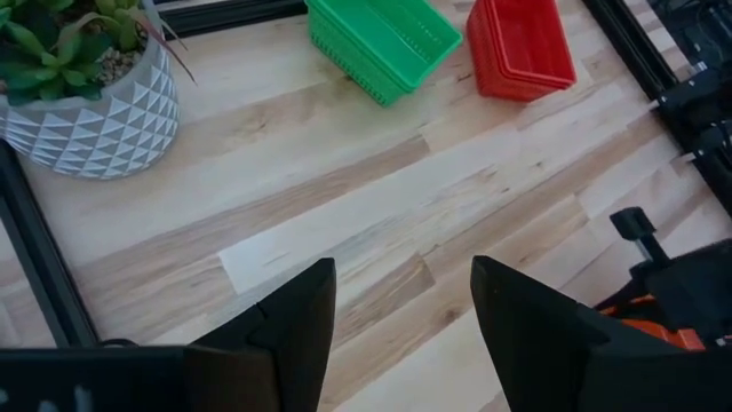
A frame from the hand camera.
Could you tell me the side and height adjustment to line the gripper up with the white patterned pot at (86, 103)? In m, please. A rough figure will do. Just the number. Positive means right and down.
-0.19, -0.04
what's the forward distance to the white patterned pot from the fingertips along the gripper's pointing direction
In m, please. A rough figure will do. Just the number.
0.14
